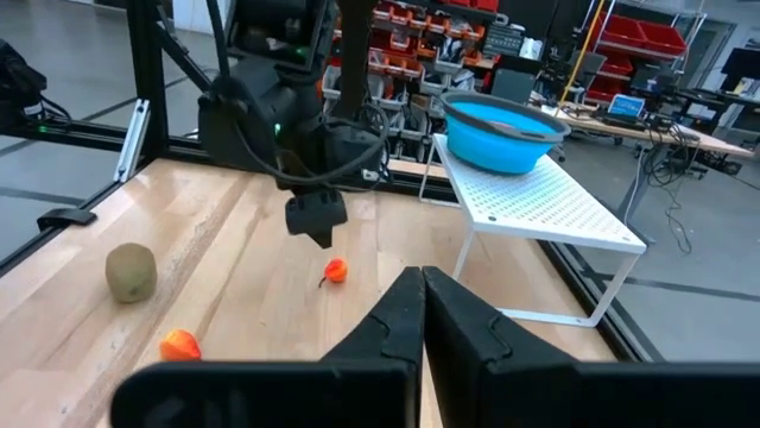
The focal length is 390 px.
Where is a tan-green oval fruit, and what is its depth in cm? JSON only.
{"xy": [131, 260], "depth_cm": 41.0}
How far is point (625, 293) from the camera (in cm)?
215.8
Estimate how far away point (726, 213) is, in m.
3.566
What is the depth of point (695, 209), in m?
3.478
